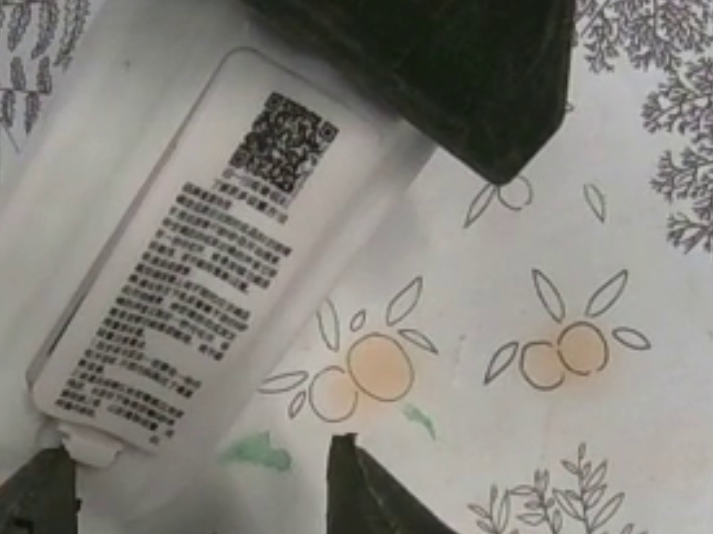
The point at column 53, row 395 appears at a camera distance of 13.4 cm.
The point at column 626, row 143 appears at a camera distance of 20.0 cm.
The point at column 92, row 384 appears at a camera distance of 13.5 cm.
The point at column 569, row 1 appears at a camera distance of 12.6 cm.
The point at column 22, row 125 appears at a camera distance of 19.0 cm.
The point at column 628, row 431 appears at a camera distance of 18.8 cm.
